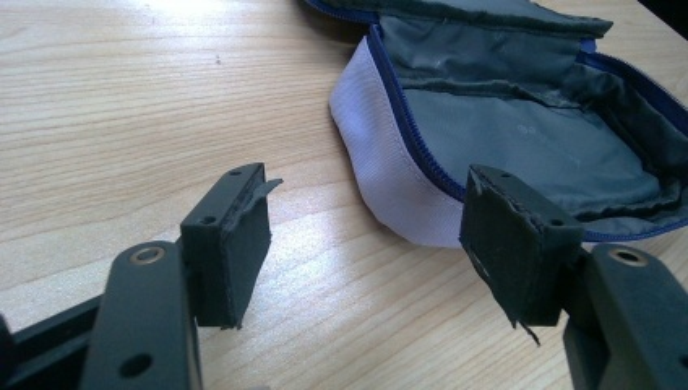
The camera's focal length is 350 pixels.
**Depth of the spot at (275,259) from the viewer?**
13.0 cm

**What's the distance from my viewpoint to the spot at (5,281)?**
10.1 cm

**Depth of the spot at (518,291) from the viewer?**
7.7 cm

**I want to know how far the spot at (229,288) is from the camera.**
7.5 cm

**Please identify which of the spot at (450,57) and the spot at (365,254) is nearest the camera.**
the spot at (365,254)

**distance from camera to the spot at (90,72)?**
14.7 cm

**How far off is the spot at (365,254) from the spot at (518,291)?**
7.3 cm

